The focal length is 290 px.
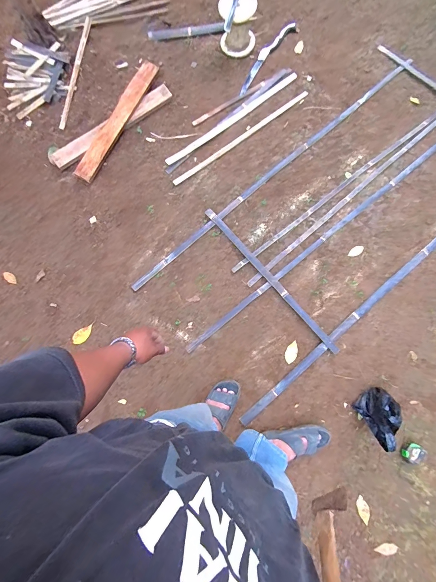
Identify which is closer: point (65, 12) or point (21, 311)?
point (21, 311)

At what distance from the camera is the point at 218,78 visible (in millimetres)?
1695

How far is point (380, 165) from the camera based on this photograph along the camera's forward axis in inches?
59.38

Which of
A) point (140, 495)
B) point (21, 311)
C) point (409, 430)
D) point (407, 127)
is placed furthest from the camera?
point (407, 127)

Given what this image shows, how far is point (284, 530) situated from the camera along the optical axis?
0.299 metres

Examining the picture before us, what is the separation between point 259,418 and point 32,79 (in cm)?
203.3

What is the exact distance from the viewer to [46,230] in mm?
1495

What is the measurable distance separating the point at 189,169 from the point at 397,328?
126.2 cm

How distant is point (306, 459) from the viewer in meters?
1.184

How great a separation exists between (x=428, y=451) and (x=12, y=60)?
2734 millimetres

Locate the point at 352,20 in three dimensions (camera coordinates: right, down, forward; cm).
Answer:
(81.8, -164.4, 178.4)

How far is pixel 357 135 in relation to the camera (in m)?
1.572

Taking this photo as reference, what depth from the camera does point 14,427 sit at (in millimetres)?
204

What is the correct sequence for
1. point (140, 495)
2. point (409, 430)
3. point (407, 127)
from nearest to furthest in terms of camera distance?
point (140, 495) < point (409, 430) < point (407, 127)

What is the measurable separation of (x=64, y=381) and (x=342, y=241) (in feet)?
4.540

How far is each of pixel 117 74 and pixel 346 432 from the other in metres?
2.116

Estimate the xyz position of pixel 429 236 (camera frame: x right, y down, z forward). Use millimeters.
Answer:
(1020, -264, 1399)

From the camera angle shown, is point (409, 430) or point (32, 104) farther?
point (32, 104)

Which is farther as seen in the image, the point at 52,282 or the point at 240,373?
the point at 52,282

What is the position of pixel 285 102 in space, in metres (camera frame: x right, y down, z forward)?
(0.375, -1.045, 1.623)

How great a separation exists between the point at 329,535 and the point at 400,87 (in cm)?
212.0

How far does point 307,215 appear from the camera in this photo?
4.742ft

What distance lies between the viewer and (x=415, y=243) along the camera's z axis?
138.9 centimetres
